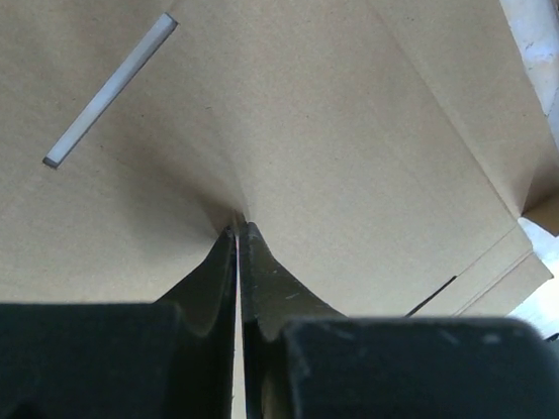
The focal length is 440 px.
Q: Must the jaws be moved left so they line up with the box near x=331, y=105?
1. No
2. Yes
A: 1
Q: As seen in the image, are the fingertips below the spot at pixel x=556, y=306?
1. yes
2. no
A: 2
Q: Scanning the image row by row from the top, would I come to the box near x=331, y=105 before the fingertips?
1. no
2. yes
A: 2
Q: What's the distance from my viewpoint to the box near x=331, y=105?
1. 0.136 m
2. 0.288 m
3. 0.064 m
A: 1
